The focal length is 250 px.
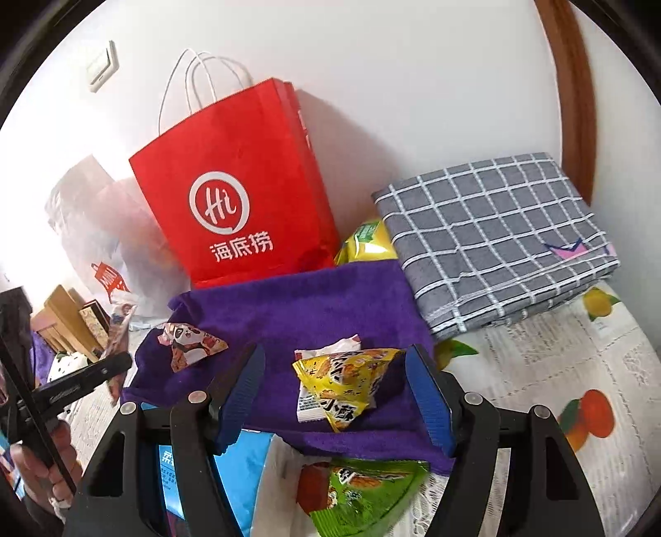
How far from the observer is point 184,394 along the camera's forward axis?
24.2 centimetres

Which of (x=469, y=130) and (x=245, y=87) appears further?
(x=469, y=130)

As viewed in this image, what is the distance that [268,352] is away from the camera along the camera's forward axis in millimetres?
271

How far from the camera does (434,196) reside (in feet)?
1.021

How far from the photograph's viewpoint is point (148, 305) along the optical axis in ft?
1.115

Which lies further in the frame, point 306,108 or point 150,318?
point 150,318

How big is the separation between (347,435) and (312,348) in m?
0.121

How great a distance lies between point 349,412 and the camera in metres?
0.169

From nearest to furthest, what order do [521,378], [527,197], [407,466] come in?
[407,466] → [521,378] → [527,197]

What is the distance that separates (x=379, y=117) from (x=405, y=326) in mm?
293

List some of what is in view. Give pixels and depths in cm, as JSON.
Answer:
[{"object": "yellow-green pack", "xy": [366, 244], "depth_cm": 32.1}, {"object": "white packet", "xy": [310, 407], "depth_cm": 19.8}, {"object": "yellow packet", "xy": [347, 376], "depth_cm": 14.4}, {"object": "folded grey checked cloth", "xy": [496, 236], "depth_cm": 26.7}, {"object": "panda packet", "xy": [190, 341], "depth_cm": 25.9}, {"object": "green packet", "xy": [364, 496], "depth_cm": 10.2}]

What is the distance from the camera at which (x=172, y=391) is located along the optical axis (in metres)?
0.247

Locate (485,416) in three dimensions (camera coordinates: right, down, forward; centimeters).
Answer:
(4.6, 4.2, 6.0)

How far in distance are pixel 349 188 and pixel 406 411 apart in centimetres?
31.6

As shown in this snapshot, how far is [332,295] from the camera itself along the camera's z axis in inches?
12.40

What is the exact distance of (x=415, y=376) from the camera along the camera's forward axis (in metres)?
0.096

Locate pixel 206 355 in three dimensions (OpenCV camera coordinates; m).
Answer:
(-0.155, 0.090, 0.267)

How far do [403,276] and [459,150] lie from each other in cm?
23.6
